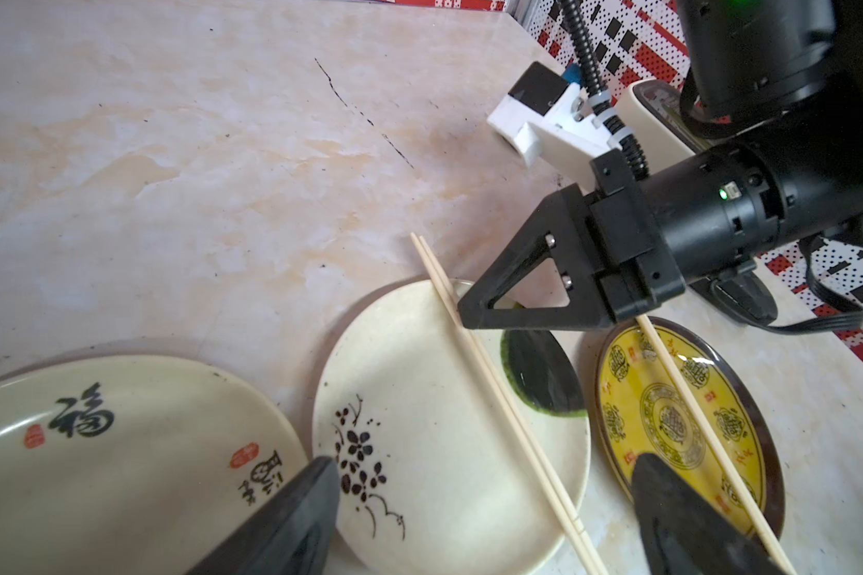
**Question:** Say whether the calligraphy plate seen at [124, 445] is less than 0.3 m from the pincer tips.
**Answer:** yes

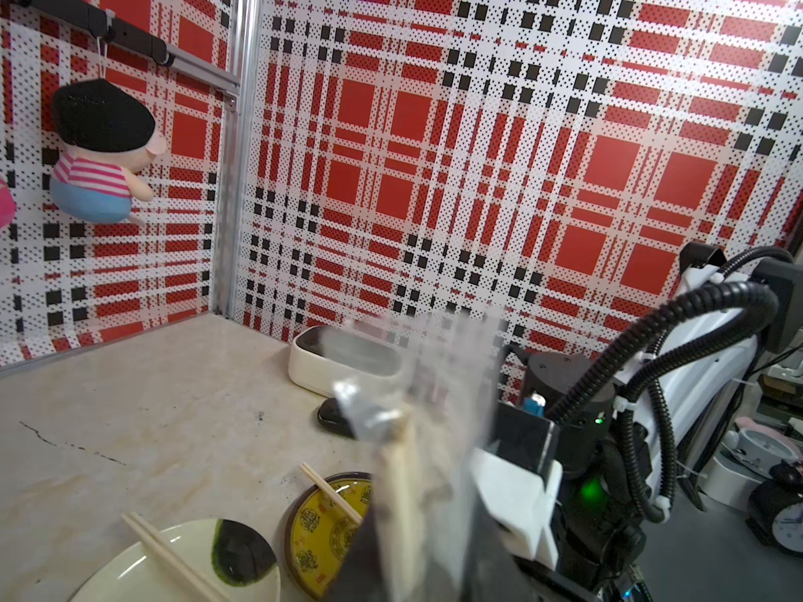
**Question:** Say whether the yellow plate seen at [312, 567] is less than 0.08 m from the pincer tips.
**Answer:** yes

